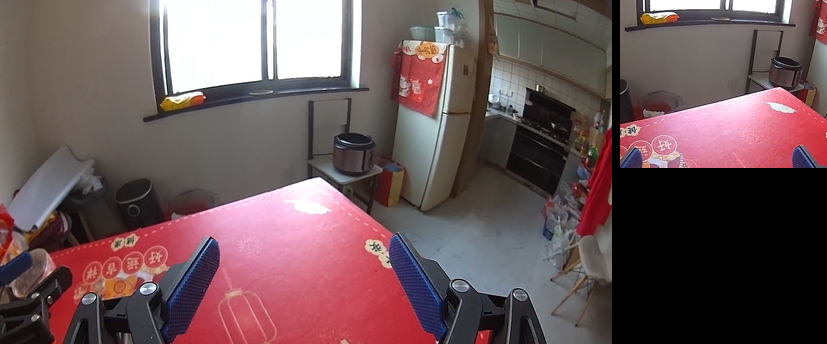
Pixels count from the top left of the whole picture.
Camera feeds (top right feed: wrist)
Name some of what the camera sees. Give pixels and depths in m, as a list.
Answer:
- red table [777, 134]: 0.575 m

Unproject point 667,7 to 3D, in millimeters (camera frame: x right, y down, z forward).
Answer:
(-404, -572, 1246)

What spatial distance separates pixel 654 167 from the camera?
421mm

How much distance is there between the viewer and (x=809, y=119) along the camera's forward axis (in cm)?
66.1

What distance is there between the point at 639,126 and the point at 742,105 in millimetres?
386

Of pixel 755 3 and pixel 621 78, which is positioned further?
pixel 755 3

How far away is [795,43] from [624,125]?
1.843 metres

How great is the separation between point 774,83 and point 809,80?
74.6cm

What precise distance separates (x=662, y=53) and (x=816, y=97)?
5.514 feet

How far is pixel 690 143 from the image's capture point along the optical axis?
51.3 centimetres

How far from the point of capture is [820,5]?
1.657 meters

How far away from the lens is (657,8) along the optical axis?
1210 millimetres

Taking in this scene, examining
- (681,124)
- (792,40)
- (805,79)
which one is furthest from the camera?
(805,79)

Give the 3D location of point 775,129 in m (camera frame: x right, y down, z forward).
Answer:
(0.177, 0.153, 0.597)

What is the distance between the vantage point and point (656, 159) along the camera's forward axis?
0.447 meters

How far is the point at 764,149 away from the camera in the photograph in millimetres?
516

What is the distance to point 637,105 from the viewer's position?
1.275 m

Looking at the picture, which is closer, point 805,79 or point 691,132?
point 691,132
